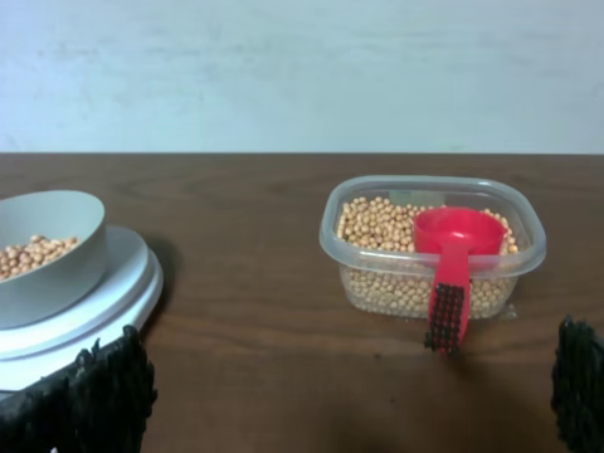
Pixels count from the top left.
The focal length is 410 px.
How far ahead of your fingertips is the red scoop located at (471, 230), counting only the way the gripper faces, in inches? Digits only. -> 8.3
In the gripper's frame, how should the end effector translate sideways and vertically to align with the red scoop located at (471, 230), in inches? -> 3.8 right, then 2.5 down
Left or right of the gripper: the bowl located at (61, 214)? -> left
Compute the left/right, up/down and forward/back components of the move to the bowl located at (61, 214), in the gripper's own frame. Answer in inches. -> 9.3 left, then 2.4 down, then 9.2 forward
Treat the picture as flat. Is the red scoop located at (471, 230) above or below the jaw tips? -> above
